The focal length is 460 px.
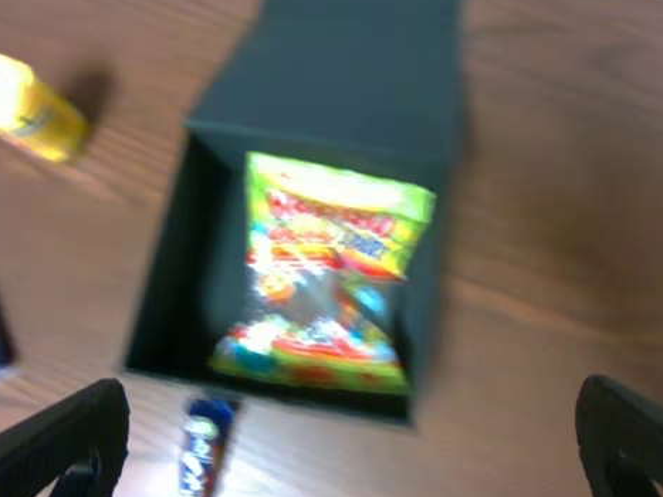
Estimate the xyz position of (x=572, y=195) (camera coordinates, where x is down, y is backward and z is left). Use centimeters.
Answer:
(-4.6, -38.7, -20.7)

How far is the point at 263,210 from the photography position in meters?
0.37

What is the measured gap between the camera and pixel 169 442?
36.5 cm

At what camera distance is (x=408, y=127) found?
0.36 metres

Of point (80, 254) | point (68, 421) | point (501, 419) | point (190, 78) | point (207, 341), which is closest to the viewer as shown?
point (68, 421)

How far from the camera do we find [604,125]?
0.40m

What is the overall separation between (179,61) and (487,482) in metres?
0.46

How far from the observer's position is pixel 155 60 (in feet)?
1.49

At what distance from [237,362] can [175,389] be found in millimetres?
71

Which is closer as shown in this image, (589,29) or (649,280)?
(649,280)

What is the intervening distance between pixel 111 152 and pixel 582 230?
1.397 ft

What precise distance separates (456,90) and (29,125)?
1.207ft

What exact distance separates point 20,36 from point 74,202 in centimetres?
20.3

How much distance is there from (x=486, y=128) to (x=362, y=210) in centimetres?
14.8

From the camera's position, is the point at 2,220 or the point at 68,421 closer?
the point at 68,421

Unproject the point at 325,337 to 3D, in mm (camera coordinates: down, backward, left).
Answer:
(65, -339, 4)

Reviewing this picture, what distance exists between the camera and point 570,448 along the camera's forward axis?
0.34 metres

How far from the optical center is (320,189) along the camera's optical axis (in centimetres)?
36.3

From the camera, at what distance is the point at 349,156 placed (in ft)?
1.12

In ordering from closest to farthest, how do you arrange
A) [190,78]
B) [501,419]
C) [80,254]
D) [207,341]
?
[501,419] → [207,341] → [80,254] → [190,78]

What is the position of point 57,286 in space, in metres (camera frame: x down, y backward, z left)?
(0.033, -0.405, 0.237)

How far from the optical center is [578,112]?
405 mm

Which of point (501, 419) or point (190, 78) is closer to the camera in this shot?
point (501, 419)
